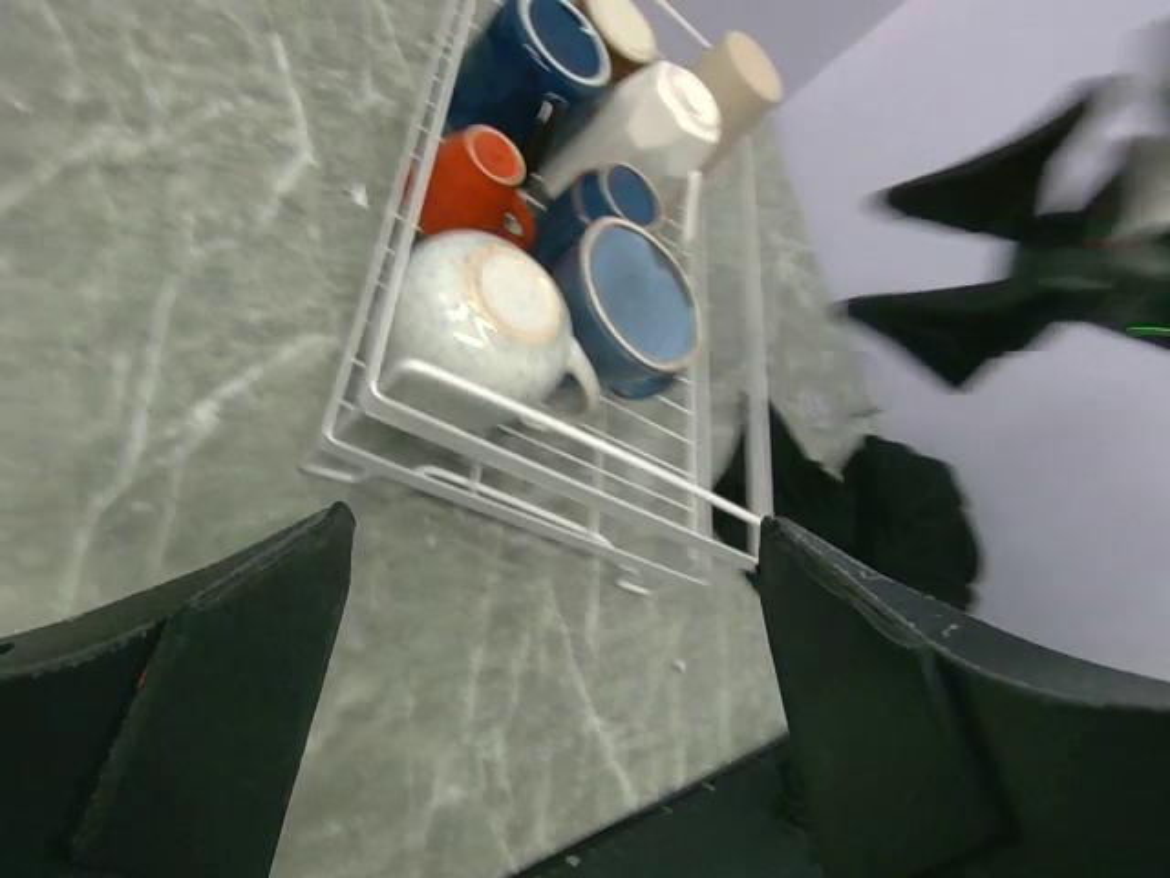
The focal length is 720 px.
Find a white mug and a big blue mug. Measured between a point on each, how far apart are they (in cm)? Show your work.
White mug: pixel (655, 123), depth ≈ 45.4 cm
Big blue mug: pixel (538, 63), depth ≈ 42.3 cm
Gap across the image ≈ 7.6 cm
Depth gap = 45.4 - 42.3 = 3.1 cm
Straight-line distance = sqrt(gap across the image^2 + depth gap^2) = sqrt(7.6^2 + 3.1^2) = 8.2 cm
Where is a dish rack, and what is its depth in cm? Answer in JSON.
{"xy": [624, 458], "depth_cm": 33.1}
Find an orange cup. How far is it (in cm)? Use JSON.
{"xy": [478, 174], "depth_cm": 40.1}
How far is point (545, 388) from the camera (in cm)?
34.9
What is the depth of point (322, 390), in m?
0.406
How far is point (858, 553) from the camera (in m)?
0.632
